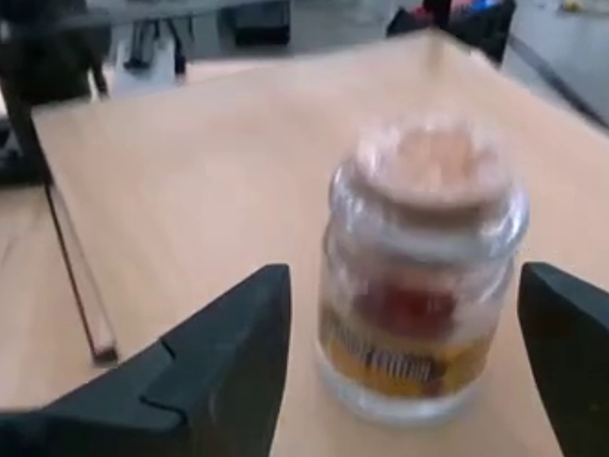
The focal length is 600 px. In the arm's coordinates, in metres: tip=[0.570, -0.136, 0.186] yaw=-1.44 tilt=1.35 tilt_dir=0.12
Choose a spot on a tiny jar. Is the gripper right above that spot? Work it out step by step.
Tiny jar: at (418, 271)
Spot straight below the gripper: (408, 303)
Gap right in the picture ≈ 0.000 m
Gap up in the picture ≈ -0.006 m, after correcting for the viewing angle (in raw pixels, the point is above the landing spot)
Picture right, in the arm's axes = (cos(yaw), sin(yaw)) = (cos(-1.44), sin(-1.44)) = (0.130, -0.991)
Picture up, in the arm's axes = (-sin(yaw), cos(yaw)) = (0.991, 0.130)
Move = gap right × picture right + gap up × picture up = 0.000 × (0.130, -0.991) + (-0.006) × (0.991, 0.130) = (-0.006, -0.001) m
Goal = tip + move = (0.570, -0.136) + (-0.006, -0.001) = (0.564, -0.137) m
Distance to move = √((-0.006)² + (-0.001)²) = 0.006 m
Lined up (within 0.02 m)? 0.006 < 0.02, so yes
